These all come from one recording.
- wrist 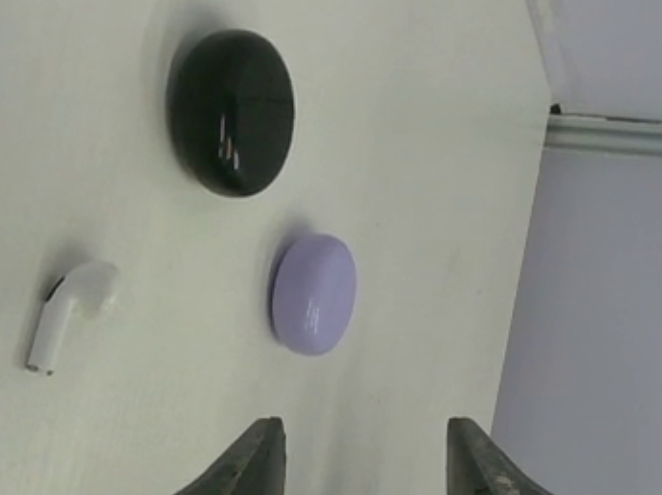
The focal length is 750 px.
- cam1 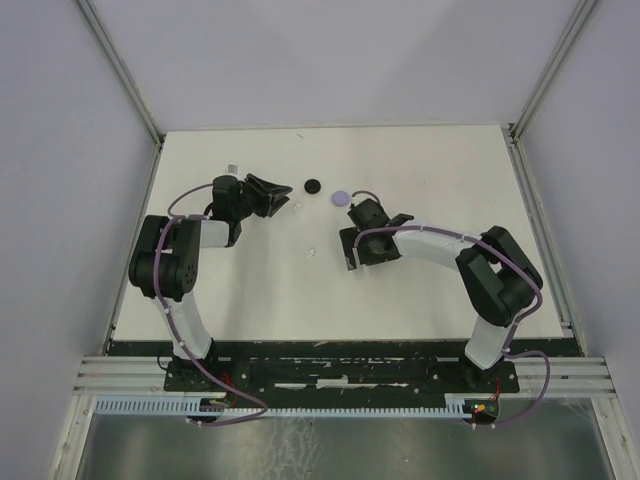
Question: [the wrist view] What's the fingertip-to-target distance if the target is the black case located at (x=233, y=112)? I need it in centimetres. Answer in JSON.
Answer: {"answer_cm": 10.8}

